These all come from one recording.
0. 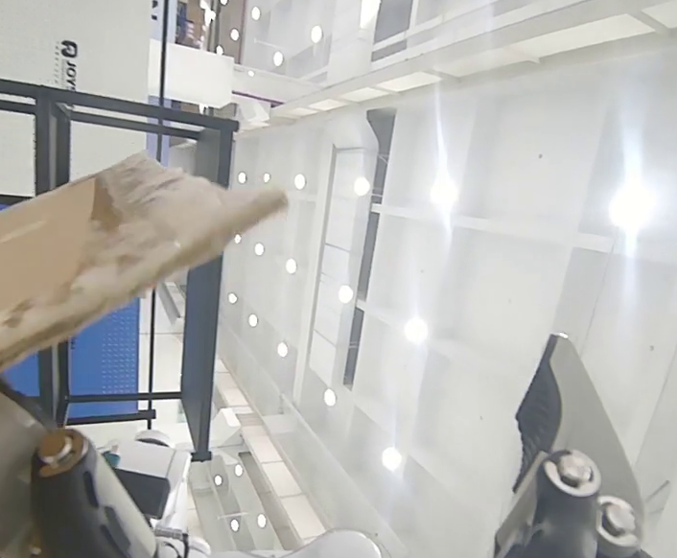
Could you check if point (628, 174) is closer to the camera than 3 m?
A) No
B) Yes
A) No
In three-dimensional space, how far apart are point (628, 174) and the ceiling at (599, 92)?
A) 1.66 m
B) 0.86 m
B) 0.86 m
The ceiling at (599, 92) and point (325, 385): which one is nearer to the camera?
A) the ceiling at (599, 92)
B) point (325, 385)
A) the ceiling at (599, 92)
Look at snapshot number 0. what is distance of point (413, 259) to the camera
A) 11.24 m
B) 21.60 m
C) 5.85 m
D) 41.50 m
C) 5.85 m
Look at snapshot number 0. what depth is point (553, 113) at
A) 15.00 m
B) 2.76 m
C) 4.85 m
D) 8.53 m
C) 4.85 m
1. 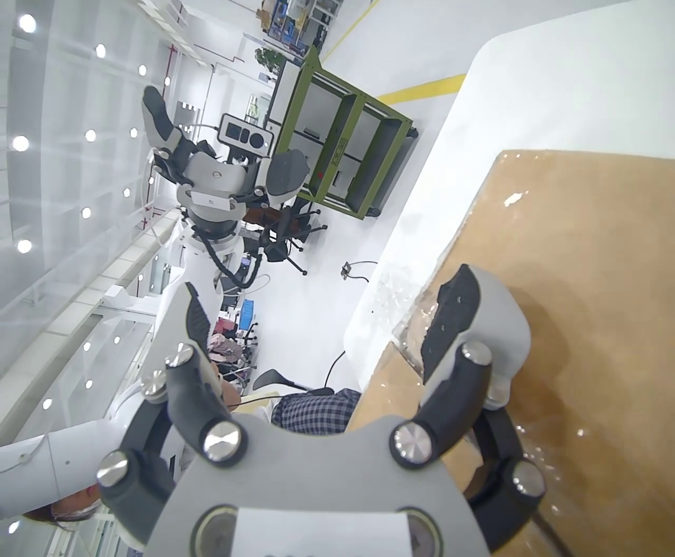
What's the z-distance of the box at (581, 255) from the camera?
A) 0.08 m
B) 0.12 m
A) 0.08 m
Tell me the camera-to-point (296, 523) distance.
0.04 m
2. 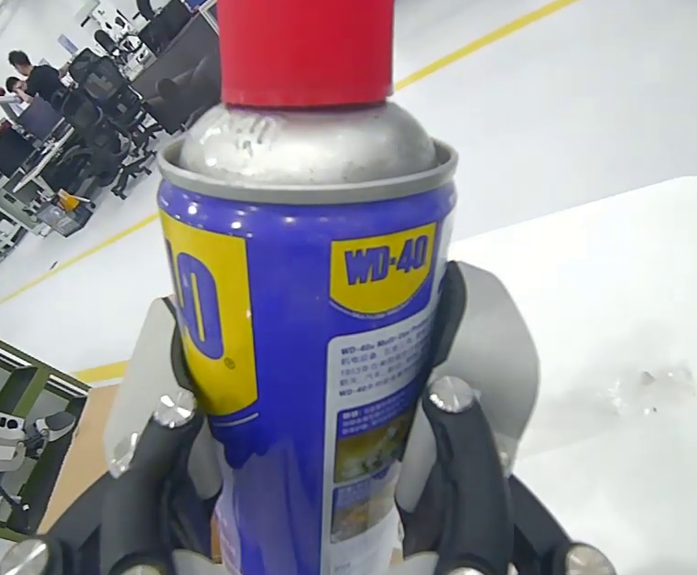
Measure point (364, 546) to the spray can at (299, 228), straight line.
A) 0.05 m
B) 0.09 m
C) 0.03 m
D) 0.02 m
B) 0.09 m
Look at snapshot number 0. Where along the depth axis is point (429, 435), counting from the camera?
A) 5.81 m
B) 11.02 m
A) 5.81 m
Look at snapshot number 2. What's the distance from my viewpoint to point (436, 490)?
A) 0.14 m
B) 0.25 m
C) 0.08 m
C) 0.08 m
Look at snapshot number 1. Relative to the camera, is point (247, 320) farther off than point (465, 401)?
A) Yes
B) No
A) Yes
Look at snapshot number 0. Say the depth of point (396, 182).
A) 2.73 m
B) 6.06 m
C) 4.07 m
B) 6.06 m
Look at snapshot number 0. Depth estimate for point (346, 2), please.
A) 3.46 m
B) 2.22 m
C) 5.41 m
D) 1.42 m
C) 5.41 m
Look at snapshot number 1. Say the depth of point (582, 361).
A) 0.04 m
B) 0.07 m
B) 0.07 m
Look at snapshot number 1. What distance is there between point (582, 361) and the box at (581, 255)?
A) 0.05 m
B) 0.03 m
B) 0.03 m
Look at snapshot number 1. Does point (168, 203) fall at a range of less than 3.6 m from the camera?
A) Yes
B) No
B) No
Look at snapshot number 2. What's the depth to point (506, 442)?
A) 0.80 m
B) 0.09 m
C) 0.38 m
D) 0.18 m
B) 0.09 m
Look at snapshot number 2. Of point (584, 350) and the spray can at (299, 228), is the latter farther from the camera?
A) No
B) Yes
A) No
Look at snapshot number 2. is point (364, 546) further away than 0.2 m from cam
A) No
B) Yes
A) No
